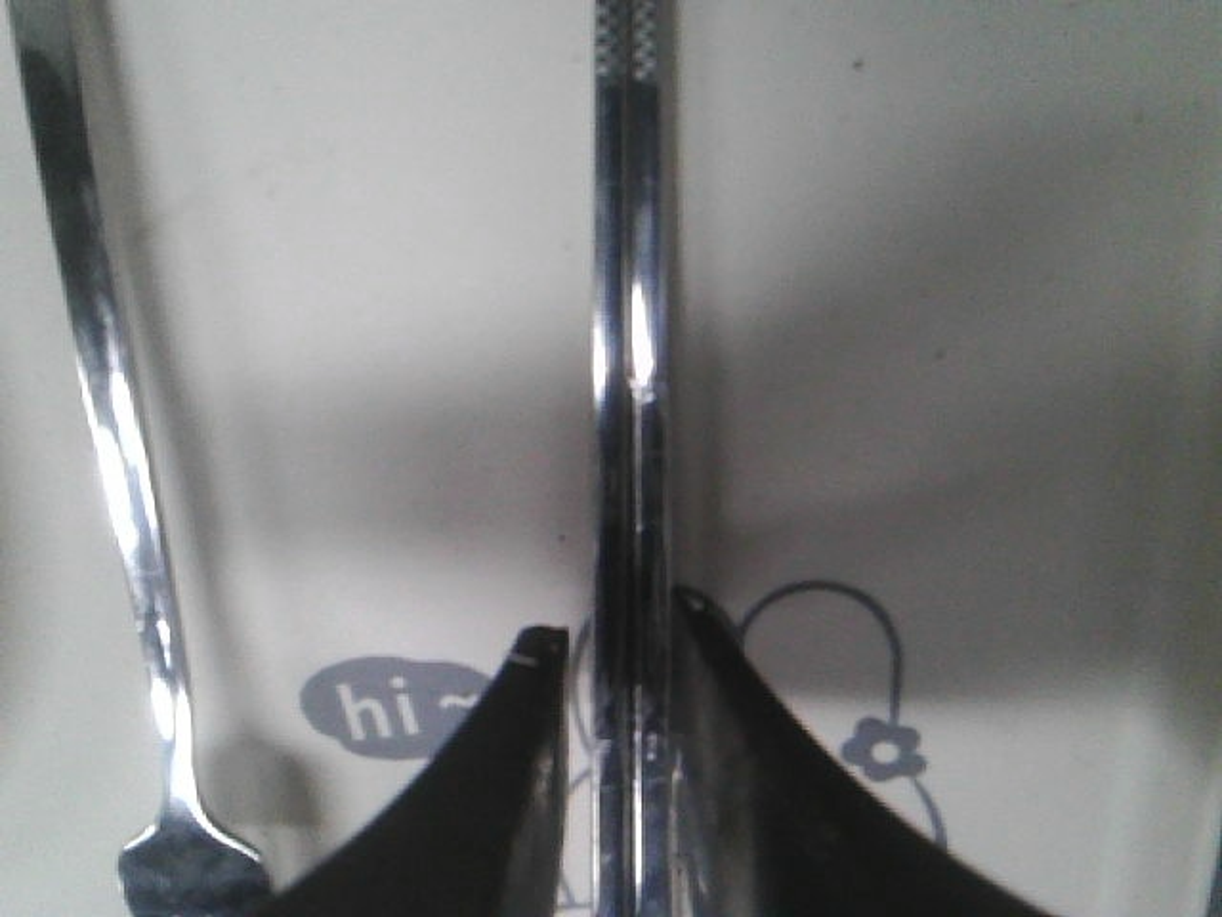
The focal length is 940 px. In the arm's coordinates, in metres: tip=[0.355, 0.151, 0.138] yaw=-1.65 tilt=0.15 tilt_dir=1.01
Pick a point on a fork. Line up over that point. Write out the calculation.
Fork: pixel (184, 868)
Going straight down, the gripper lands at: (643, 632)
Error right in the image ≈ -0.067 m
Error up in the image ≈ -0.033 m
Image right, in the arm's axes = (cos(yaw), sin(yaw)) = (cos(-1.65), sin(-1.65)) = (-0.079, -0.997)
Image up, in the arm's axes = (-sin(yaw), cos(yaw)) = (0.997, -0.079)
Move = error right · image right + error up · image up = -0.067 · (-0.079, -0.997) + (-0.033) · (0.997, -0.079) = (-0.028, 0.069) m
New position = tip + move = (0.355, 0.151) + (-0.028, 0.069) = (0.327, 0.220) m
Distance to move = √((-0.028)² + 0.069²) = 0.074 m
Lined up already (within 0.02 m)? 0.074 ≥ 0.02, so no
